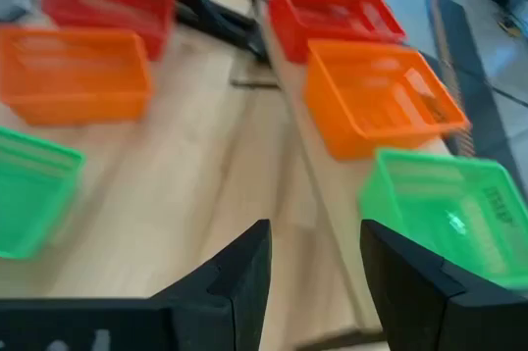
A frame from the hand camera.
To centre the orange basket seen at (x=381, y=102) in a zoomed-in view, which direction should the view window pan, left or right? Right
If the red basket seen at (x=356, y=19) were pushed a little toward the left edge of the frame, would it get farther from the centre? No
